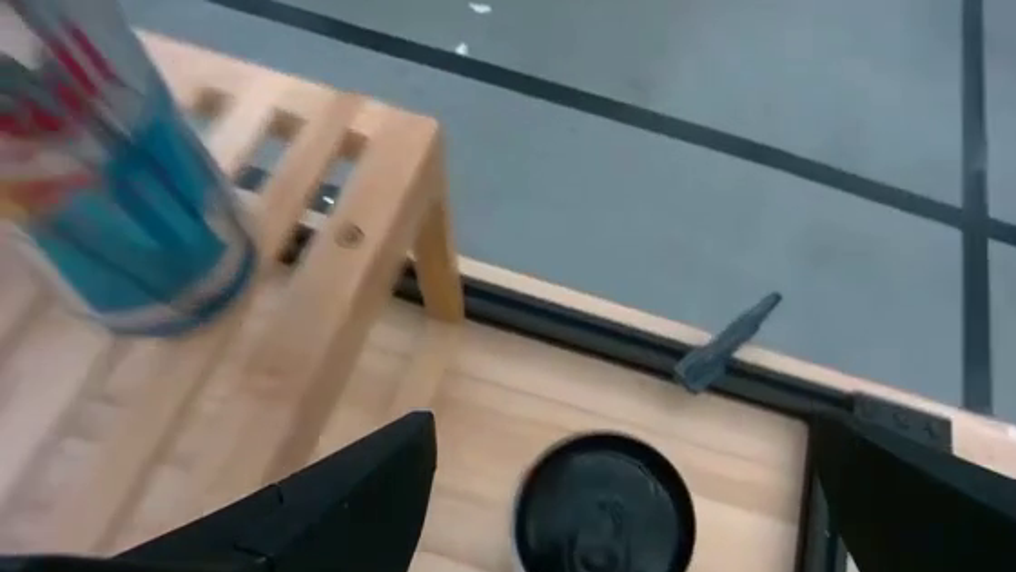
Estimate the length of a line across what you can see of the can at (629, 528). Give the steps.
True span: about 5.9 cm
Endpoints: (514, 528), (695, 528)
Span in the image = 695 - 514 = 181 px
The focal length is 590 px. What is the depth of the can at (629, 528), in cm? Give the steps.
Distance = focal length * true span / span in the image = 590 * 5.9 / 181 = 19.2 cm
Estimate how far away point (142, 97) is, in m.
0.119
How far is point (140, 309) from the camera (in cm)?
15.3
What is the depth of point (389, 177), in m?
0.201
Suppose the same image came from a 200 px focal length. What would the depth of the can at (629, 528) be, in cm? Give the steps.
Distance = focal length * true span / span in the image = 200 * 5.9 / 181 = 6.5 cm
